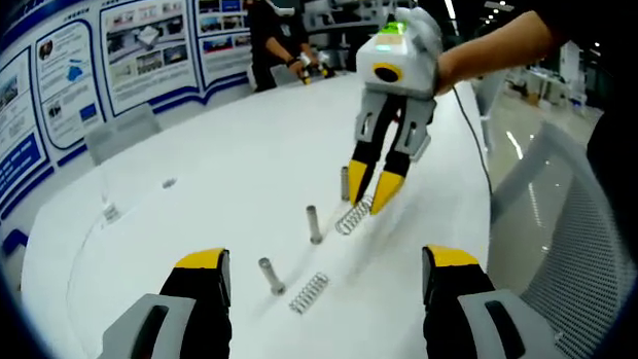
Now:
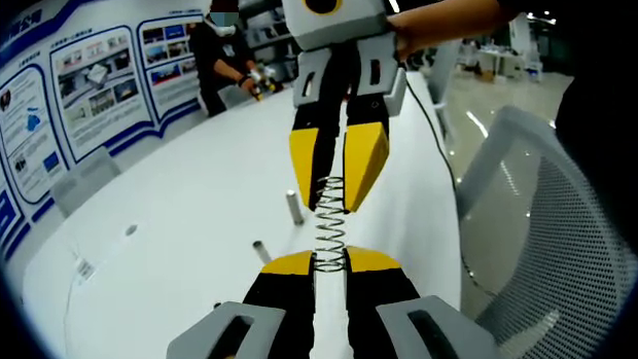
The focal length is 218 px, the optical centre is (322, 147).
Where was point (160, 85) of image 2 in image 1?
[210, 55]
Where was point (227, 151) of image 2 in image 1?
[276, 125]
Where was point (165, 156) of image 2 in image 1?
[208, 123]
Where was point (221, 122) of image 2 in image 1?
[268, 99]
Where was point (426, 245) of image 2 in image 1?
[456, 240]
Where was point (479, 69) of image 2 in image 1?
[525, 90]
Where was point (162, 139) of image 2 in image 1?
[205, 106]
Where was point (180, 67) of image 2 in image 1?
[233, 40]
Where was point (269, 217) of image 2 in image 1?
[314, 190]
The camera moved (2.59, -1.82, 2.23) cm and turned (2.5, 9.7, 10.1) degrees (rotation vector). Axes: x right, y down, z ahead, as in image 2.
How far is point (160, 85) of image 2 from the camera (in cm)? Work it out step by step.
Same point in image 1: (210, 55)
Lens distortion: too large to triangulate
Depth by eye ≈ 173.6 cm
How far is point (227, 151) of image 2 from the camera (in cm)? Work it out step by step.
Same point in image 1: (276, 125)
Lens distortion: small
Corrected for the turn = (276, 125) rotated by (-2.5, -9.7, -10.1) degrees = (233, 146)
Disparity in x = 233 − 227 = 6 px, too small to triangulate
Depth by eye ≈ 63.5 cm
